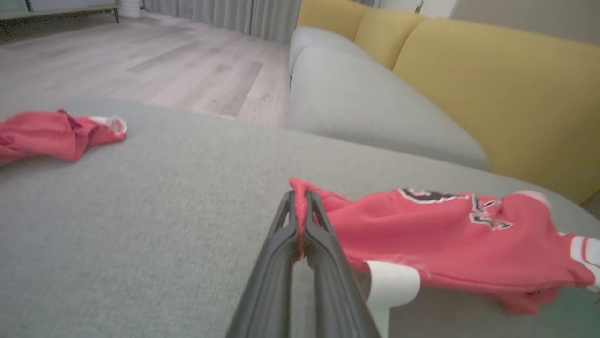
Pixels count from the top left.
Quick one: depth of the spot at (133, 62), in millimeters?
Roughly 1440 millimeters from the viewpoint.
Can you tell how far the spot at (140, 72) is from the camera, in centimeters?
The spot at (140, 72) sits about 134.2 centimeters away.
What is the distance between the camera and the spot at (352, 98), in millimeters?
Its depth is about 656 millimeters.
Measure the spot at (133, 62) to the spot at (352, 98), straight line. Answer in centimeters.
It's about 155.1 centimeters.
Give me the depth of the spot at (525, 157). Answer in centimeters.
Looks like 59.7 centimeters.
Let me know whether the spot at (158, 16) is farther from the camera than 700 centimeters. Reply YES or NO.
NO
